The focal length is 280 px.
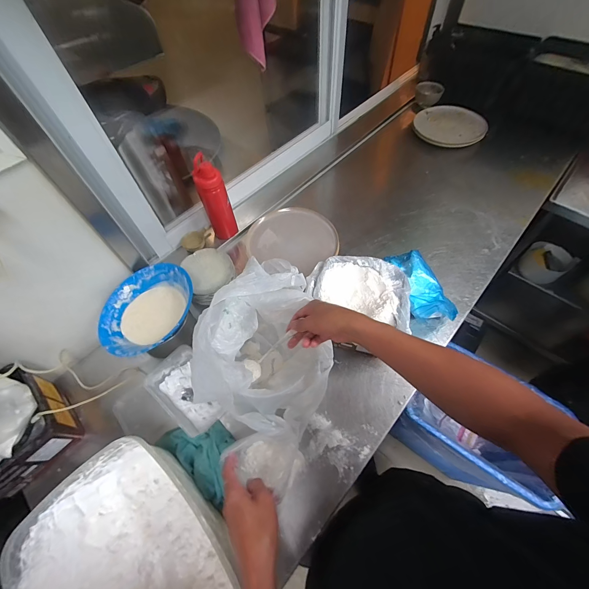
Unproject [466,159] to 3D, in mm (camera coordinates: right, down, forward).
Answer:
(631, -495, 1040)

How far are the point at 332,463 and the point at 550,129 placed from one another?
137.5 cm

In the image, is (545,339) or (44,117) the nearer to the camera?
(44,117)

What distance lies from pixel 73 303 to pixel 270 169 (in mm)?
702

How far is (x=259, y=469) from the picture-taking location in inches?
20.79

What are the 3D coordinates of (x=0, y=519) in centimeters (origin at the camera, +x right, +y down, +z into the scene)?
(-53.5, 41.0, 51.6)

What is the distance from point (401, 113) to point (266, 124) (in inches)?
43.54

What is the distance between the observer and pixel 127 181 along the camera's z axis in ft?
2.11

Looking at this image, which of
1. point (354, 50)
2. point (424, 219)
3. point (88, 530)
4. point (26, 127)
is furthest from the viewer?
point (354, 50)

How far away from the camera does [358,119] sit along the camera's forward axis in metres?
1.13

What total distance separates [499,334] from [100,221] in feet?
5.50

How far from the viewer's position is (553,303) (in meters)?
1.13

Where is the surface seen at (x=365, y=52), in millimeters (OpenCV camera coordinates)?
(424, -1446, 1696)

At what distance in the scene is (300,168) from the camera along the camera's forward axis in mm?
1046

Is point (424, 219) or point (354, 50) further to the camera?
point (354, 50)

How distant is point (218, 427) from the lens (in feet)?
1.95

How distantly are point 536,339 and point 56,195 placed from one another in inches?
69.35

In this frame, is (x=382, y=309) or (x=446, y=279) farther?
(x=446, y=279)

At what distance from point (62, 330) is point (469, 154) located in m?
1.39

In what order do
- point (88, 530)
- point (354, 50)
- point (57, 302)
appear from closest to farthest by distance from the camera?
point (88, 530) → point (57, 302) → point (354, 50)

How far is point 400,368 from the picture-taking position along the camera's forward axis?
1.377 ft

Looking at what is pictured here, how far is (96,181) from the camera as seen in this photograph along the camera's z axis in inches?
23.67

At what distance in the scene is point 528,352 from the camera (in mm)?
1363
